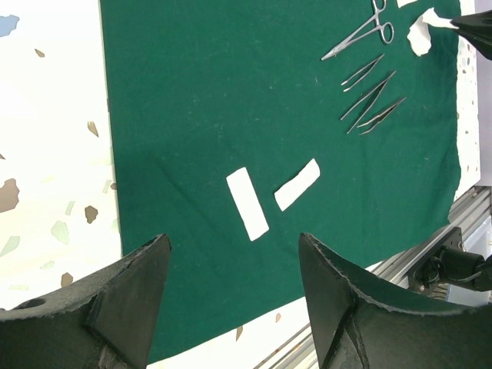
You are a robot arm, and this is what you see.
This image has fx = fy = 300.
(1) Roughly how long would you say the strip located at (240, 184) is? [meters]
Solution: Around 0.070m
(2) What width must the gripper clear to close on the strip located at (240, 184)? [meters]
Solution: Around 0.023m
(3) Quick one: depth of the scissors located at (380, 27)? [meters]
Solution: Around 0.396m
